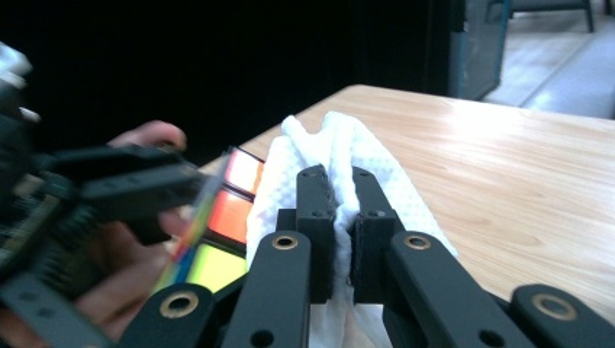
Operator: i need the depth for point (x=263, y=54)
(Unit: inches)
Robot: 48.4 inches.
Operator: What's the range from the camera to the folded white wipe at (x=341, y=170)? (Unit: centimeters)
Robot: 9.3 centimeters.
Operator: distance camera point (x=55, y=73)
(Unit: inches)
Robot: 33.6 inches.
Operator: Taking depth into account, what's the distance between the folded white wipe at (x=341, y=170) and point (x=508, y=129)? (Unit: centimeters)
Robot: 41.4 centimeters.
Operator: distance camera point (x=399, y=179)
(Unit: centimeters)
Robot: 12.3 centimeters.
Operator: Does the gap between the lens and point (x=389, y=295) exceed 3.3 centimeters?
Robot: Yes.
